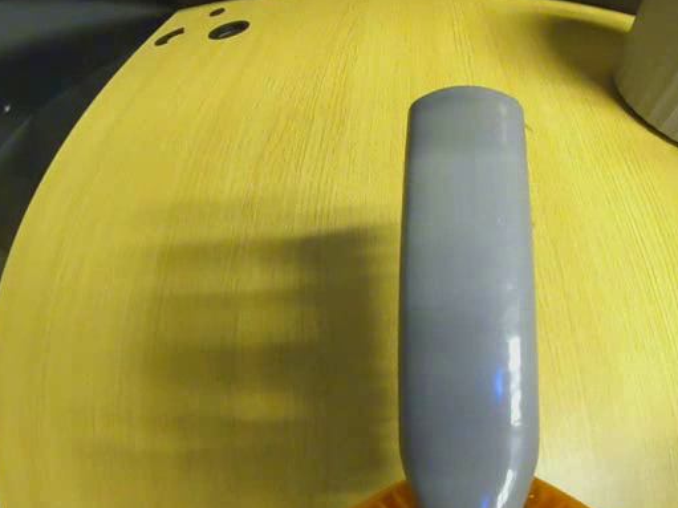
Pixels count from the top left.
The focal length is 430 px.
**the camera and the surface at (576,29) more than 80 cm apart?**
no

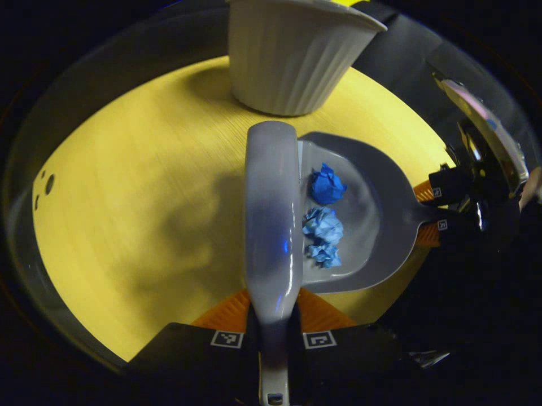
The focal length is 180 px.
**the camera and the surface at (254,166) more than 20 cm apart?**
no

